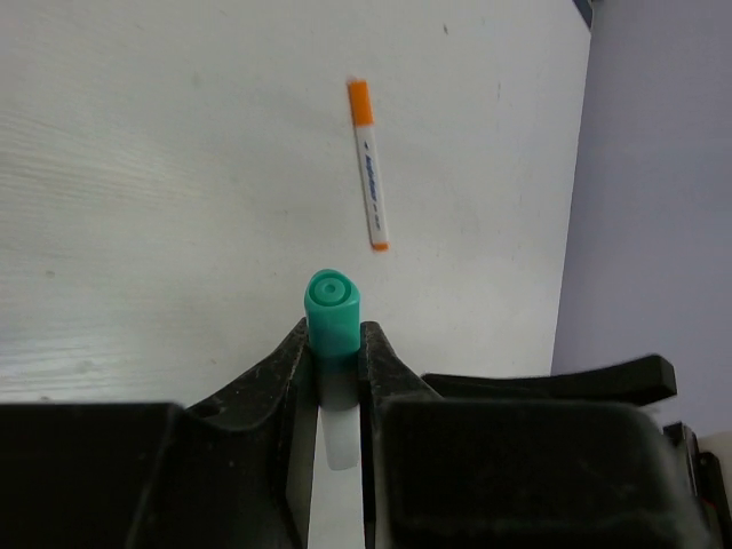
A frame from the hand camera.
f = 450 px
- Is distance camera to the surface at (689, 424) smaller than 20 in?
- nope
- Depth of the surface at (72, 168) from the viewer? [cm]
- 19.4 cm
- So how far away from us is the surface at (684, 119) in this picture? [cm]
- 63.4 cm
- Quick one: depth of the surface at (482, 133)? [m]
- 0.453 m
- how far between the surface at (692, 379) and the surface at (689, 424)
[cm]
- 6.4 cm
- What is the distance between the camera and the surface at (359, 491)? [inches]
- 14.4 in
